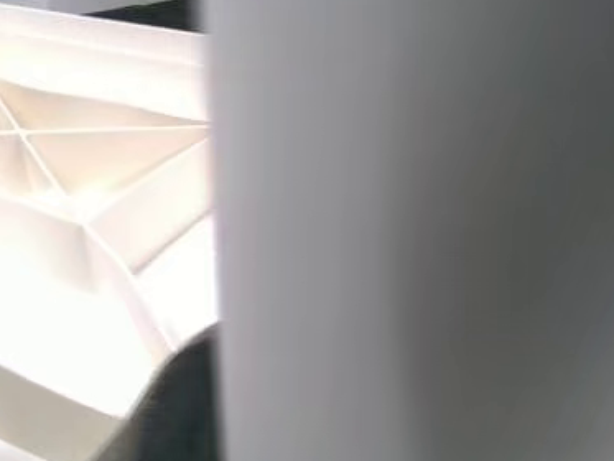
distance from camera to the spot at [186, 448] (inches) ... 2.4
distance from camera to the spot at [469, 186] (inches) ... 2.0
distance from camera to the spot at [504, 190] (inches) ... 2.0
